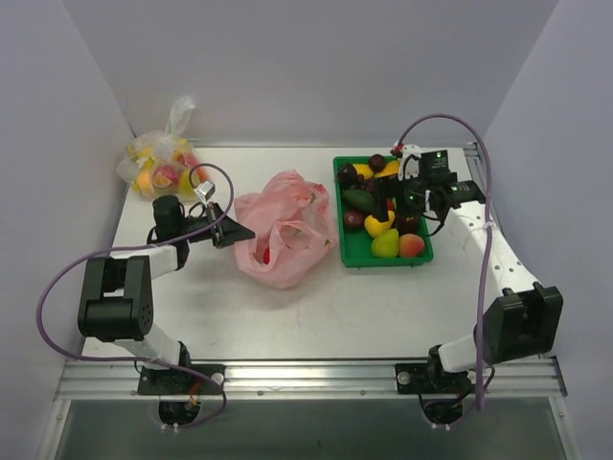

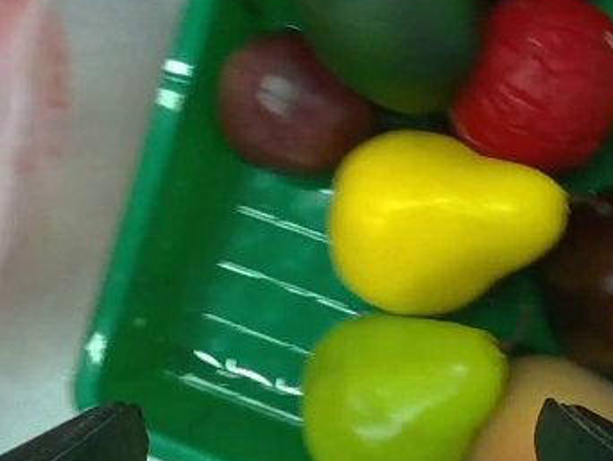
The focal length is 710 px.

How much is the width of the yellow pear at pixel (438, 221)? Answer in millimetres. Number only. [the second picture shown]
75

